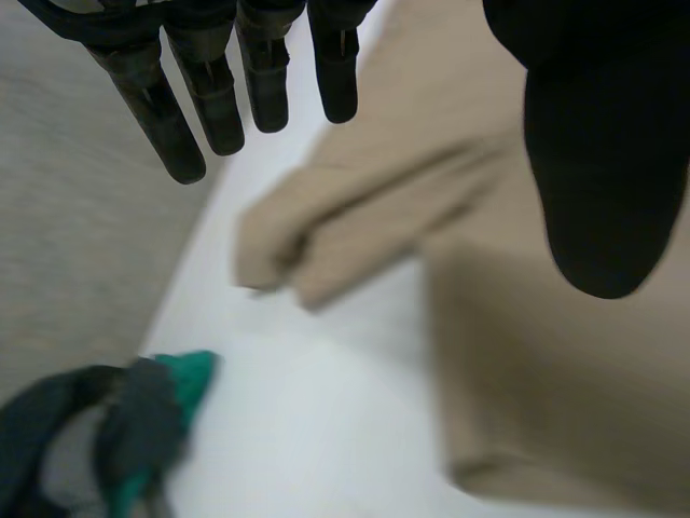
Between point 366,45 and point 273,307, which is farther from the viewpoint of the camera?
point 366,45

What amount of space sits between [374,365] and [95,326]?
583 mm

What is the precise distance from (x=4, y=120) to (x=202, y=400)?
1.670 ft

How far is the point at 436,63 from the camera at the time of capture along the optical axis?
0.393m

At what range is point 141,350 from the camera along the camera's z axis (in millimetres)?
651

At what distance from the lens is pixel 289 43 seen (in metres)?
0.704

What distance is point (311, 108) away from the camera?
54.4 centimetres

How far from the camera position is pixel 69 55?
64.3 cm

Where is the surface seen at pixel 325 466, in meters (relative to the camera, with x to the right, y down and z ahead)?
(-0.015, 0.148, 0.305)

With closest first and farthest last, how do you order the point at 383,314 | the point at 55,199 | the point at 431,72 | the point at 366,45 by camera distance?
the point at 383,314 < the point at 431,72 < the point at 366,45 < the point at 55,199

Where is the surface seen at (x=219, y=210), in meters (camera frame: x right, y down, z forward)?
(-0.190, -0.078, 0.635)

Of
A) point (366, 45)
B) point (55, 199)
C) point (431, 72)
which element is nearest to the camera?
point (431, 72)

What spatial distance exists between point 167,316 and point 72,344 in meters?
0.195

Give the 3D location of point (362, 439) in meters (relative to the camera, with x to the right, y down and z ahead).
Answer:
(0.012, 0.123, 0.292)

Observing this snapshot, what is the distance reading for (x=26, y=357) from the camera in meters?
0.640

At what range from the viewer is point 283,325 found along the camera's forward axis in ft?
1.327

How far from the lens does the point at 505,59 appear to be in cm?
33.5

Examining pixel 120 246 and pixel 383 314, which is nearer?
pixel 383 314

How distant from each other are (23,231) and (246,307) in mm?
416

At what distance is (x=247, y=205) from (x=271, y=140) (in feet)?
0.337

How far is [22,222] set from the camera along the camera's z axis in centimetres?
62.4

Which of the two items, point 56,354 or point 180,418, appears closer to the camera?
point 180,418

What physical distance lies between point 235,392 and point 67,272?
0.432 m
